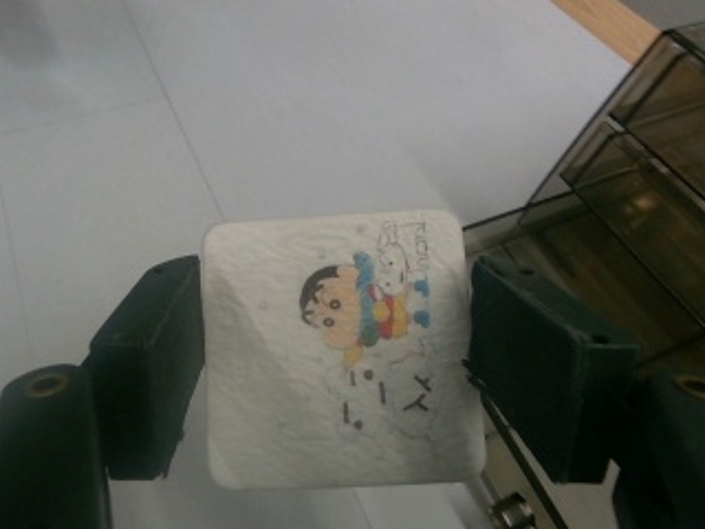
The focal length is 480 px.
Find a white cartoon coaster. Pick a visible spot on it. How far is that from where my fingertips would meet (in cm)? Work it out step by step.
Where the fingertips would meet: pixel (332, 291), depth ≈ 11.2 cm
White cartoon coaster: pixel (344, 402), depth ≈ 8.4 cm
Forward = object depth - fingertip depth = 8.4 - 11.2 = -2.8 cm
Right of the fingertips ≈ 0.0 cm
Down from the fingertips ≈ 1.8 cm
Total distance = sqrt(forward^2 + right^2 + down^2) = sqrt((-2.8)^2 + 0.0^2 + 1.8^2) = 3.3 cm
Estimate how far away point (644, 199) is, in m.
0.174
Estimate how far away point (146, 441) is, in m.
0.067
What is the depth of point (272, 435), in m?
0.084
